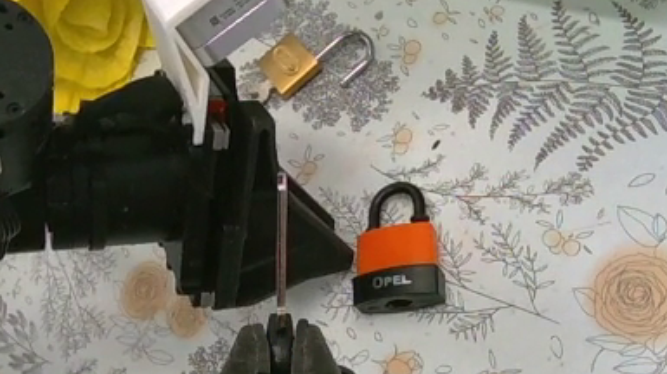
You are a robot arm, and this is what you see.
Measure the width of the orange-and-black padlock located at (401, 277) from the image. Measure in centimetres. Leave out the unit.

4.2

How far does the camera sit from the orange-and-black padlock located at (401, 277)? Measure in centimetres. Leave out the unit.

34.0

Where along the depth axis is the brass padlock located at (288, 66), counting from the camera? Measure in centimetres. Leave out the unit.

44.0

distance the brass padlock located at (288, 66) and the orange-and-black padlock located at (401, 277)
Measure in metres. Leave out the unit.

0.175

